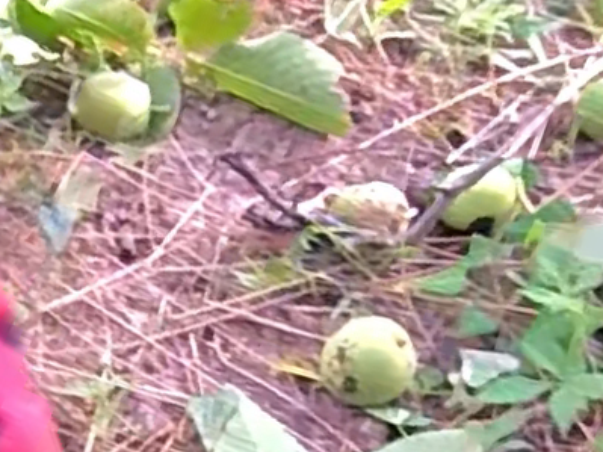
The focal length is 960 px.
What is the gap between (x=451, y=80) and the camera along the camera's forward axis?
0.773 metres

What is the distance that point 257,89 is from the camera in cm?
74.2

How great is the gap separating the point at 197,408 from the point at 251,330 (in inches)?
3.09

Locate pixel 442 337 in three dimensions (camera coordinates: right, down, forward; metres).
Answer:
(0.086, 0.070, 0.619)

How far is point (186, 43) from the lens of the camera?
0.770 meters

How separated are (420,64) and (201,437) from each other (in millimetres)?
404

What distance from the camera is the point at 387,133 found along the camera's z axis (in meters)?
0.722

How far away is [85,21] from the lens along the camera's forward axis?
2.347 feet

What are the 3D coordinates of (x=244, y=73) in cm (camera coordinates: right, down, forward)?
(-4.5, -11.8, 74.1)

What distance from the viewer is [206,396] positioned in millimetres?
546

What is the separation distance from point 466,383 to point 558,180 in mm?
227

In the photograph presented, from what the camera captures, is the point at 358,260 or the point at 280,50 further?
the point at 280,50

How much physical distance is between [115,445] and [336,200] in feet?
0.734

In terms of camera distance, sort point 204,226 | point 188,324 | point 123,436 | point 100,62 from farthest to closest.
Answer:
point 100,62 → point 204,226 → point 188,324 → point 123,436

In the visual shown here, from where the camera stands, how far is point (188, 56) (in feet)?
2.552

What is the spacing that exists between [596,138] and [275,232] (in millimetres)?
249

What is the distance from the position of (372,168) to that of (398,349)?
0.676 ft

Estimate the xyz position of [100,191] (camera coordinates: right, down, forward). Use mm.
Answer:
(-142, -25, 667)

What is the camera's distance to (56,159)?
0.685 m

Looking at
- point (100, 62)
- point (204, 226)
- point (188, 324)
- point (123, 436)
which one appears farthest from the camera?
point (100, 62)

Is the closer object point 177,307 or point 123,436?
point 123,436

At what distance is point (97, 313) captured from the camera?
59.1 centimetres

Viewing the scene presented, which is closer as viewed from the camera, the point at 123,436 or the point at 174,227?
the point at 123,436
